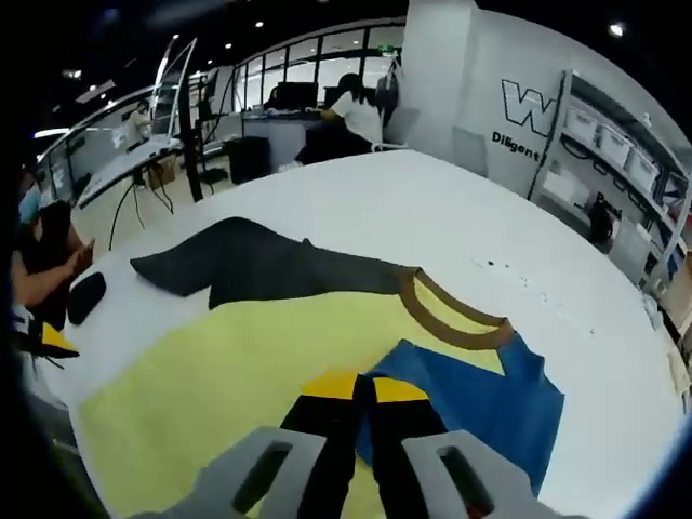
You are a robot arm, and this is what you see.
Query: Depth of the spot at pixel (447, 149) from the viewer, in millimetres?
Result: About 1448 millimetres
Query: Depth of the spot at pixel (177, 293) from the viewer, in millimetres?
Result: About 196 millimetres
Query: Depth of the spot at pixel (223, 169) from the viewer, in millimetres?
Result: About 2382 millimetres
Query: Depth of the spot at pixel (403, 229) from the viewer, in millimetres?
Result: About 339 millimetres
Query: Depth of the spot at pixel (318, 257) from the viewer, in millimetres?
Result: About 259 millimetres
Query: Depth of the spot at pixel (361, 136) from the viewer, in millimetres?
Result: About 1509 millimetres
